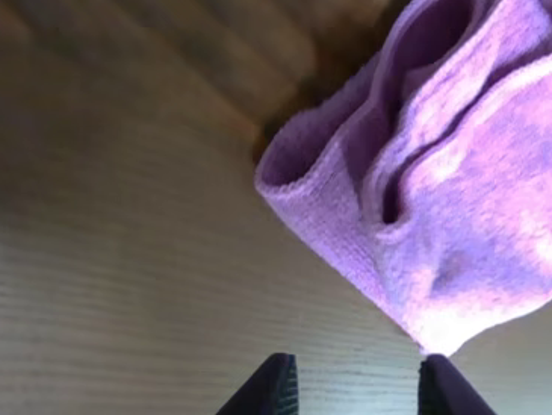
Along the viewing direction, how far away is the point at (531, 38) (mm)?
Roughly 152 millimetres.
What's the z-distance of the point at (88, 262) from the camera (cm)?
Somewhere near 14.5 centimetres.
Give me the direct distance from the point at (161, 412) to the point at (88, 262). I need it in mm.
It comes to 64 millimetres.
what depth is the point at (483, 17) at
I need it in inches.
That's 5.5 inches.
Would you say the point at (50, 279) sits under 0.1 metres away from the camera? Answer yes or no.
no
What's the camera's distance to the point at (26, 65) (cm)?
That's 12.1 centimetres.
